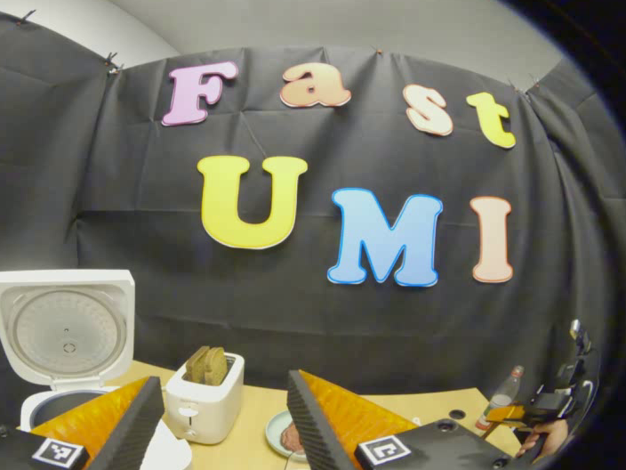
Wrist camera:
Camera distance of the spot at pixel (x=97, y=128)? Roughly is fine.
Somewhere near 36 inches.
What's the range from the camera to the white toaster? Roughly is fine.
20 inches, roughly.
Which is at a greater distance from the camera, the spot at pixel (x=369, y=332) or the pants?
No pants in view, so I can't say.
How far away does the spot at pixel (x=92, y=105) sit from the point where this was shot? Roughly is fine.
Maybe 35 inches.
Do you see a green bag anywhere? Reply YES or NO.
NO
